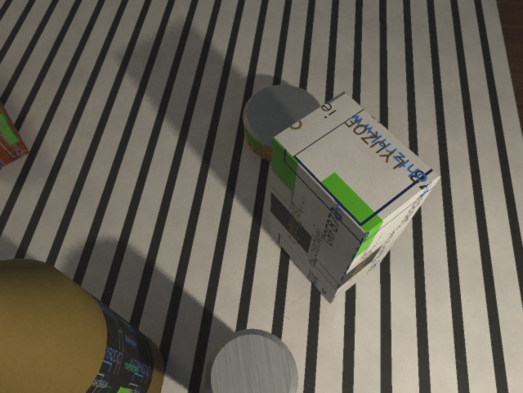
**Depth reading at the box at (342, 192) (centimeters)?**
26.3 centimetres

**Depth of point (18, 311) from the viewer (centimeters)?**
17.4 centimetres

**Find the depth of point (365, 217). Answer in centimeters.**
25.5 centimetres

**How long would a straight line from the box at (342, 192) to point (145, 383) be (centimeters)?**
19.9 centimetres

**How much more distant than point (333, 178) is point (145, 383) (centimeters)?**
4.5 centimetres

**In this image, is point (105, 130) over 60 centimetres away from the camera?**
No

